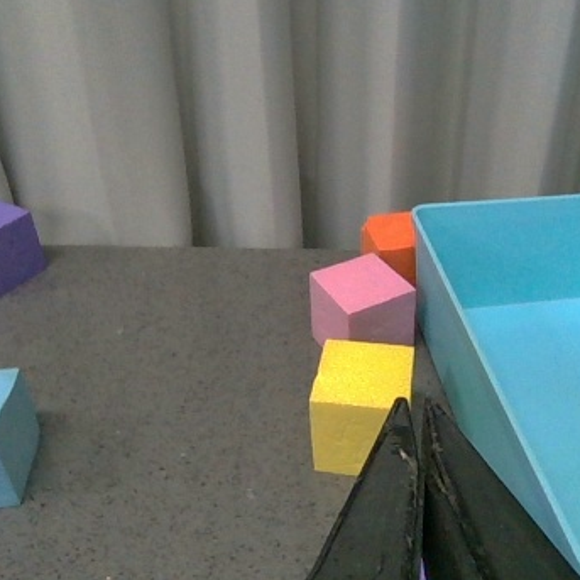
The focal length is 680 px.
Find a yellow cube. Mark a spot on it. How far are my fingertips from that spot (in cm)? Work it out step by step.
Where the fingertips would meet: pixel (395, 416), depth ≈ 10.0 cm
Yellow cube: pixel (362, 376), depth ≈ 41.7 cm
Forward = object depth - fingertip depth = 41.7 - 10.0 = 31.7 cm
Right of the fingertips ≈ 0.5 cm
Down from the fingertips ≈ 4.6 cm
Total distance = √(forward² + right² + down²) = √(31.7² + 0.5² + 4.6²) = 32.0 cm
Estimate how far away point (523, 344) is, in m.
0.541
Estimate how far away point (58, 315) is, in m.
0.582
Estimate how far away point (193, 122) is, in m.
0.641
